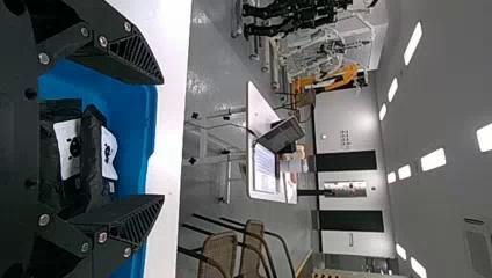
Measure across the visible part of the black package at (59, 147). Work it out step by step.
Physical span ~ 13.1 cm
Edges: (59, 212), (60, 100)
Span in pixels = sqrt((60 - 59)**2 + (212 - 100)**2) = 112 px
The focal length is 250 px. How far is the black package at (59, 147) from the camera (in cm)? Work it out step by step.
Distance from the camera = focal length * physical span / span in pixels = 250 * 13.1 / 112 = 29.2 cm
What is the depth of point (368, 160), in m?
8.028
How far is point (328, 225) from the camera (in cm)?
843.4
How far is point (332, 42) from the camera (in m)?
4.025
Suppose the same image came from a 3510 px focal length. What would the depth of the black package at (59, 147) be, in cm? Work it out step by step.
Distance from the camera = focal length * physical span / span in pixels = 3510 * 13.1 / 112 = 410.5 cm
